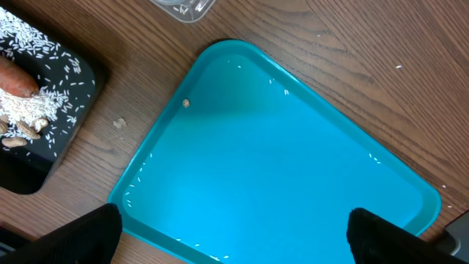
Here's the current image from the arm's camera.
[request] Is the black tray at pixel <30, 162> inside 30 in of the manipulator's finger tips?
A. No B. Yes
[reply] B.
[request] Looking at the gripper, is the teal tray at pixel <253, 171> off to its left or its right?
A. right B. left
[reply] A.
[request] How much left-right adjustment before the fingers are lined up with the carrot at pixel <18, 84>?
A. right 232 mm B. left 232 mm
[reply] B.
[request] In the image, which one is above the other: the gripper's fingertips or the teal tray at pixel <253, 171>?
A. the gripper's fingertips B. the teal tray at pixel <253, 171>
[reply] B.
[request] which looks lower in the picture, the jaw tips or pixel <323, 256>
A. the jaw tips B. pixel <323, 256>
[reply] B.
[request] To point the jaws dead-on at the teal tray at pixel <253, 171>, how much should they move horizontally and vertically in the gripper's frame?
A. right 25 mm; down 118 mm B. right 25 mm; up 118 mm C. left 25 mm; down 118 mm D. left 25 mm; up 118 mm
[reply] A.
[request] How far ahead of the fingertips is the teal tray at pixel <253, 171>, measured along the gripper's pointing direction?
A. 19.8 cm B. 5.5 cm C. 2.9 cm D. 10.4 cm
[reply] A.
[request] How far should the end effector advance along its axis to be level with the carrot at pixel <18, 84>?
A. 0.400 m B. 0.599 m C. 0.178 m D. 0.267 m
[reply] C.
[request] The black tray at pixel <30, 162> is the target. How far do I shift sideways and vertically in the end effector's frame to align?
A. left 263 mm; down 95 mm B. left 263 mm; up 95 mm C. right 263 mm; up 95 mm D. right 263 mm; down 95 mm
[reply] A.
